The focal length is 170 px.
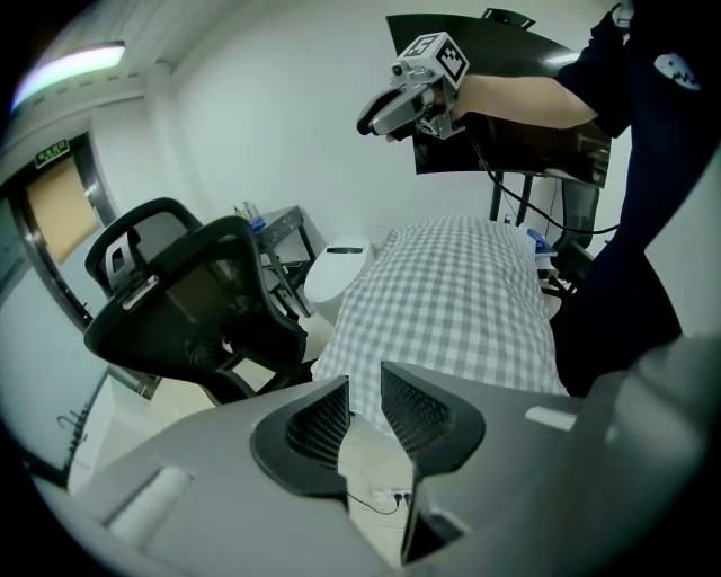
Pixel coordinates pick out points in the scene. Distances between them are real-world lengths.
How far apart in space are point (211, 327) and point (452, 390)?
0.580 metres

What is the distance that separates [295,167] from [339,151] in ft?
1.166

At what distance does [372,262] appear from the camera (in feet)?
4.051

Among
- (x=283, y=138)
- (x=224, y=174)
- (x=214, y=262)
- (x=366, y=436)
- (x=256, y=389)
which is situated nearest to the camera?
(x=214, y=262)

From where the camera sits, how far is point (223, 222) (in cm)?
28.2

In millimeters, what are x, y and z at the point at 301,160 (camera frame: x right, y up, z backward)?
(-444, 884, -1026)

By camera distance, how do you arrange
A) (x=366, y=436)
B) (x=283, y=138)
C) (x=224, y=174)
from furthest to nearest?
(x=224, y=174)
(x=283, y=138)
(x=366, y=436)

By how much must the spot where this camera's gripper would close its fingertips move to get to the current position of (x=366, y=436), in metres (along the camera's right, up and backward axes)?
(0.011, -0.797, -0.645)

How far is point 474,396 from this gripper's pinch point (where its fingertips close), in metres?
0.067

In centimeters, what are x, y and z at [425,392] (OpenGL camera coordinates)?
(2.8, -5.0, -6.8)

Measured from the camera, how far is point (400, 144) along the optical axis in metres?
0.879

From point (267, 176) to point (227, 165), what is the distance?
462 mm

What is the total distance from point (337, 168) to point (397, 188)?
437 millimetres

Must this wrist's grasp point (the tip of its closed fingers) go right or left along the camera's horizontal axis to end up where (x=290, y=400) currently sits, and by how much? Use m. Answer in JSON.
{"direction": "left", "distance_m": 0.042}

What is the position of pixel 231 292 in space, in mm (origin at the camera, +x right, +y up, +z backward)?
(-350, -24, -387)

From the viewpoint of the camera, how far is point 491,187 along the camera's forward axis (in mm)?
919

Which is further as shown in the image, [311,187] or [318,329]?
[318,329]

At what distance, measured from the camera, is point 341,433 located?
0.090 metres

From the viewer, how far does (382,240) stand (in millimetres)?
1365

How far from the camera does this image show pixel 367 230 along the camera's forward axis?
132.6 cm

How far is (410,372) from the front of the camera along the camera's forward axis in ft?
0.295

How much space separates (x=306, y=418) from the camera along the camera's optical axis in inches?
2.51

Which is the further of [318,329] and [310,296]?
[318,329]

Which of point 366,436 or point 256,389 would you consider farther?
point 366,436

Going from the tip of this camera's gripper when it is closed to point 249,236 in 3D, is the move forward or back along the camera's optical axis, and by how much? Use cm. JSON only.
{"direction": "forward", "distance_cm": 24.1}

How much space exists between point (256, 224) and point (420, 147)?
1035 mm

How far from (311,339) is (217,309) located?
3.249 ft
